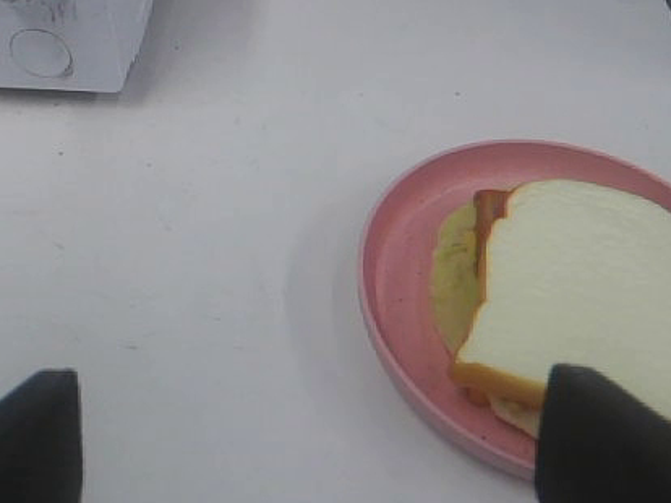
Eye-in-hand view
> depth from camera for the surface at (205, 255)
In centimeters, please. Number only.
45.4
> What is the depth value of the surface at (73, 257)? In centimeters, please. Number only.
45.0
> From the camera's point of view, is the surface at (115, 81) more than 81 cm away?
no
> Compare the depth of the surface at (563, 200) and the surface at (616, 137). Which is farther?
surface at (616, 137)
